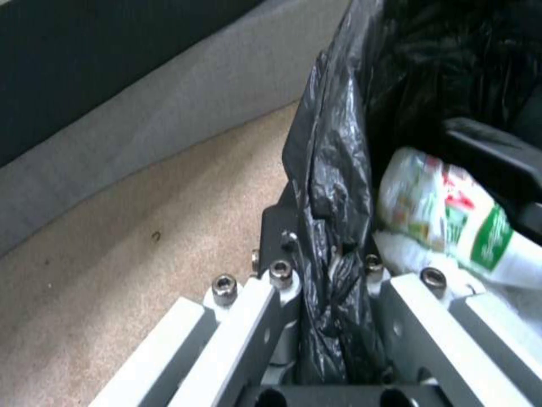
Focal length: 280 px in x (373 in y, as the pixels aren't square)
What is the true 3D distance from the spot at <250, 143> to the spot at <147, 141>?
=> about 19.8 centimeters
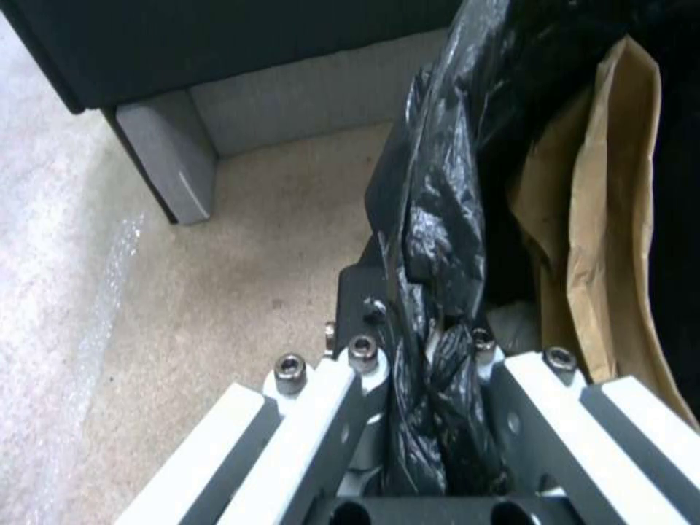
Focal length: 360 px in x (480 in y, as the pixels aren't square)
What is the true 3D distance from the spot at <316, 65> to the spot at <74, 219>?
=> about 45.0 centimeters
